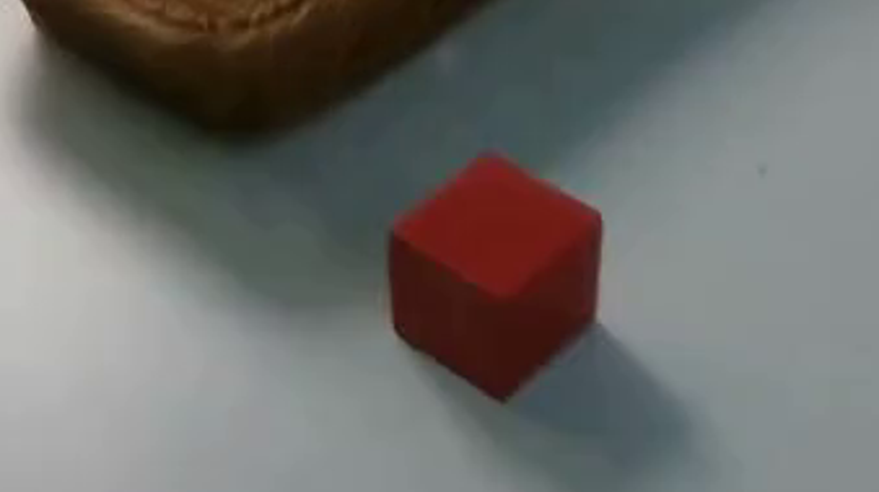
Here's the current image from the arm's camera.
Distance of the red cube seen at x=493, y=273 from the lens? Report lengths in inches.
About 19.3 in.

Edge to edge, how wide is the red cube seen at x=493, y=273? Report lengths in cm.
About 7.4 cm.

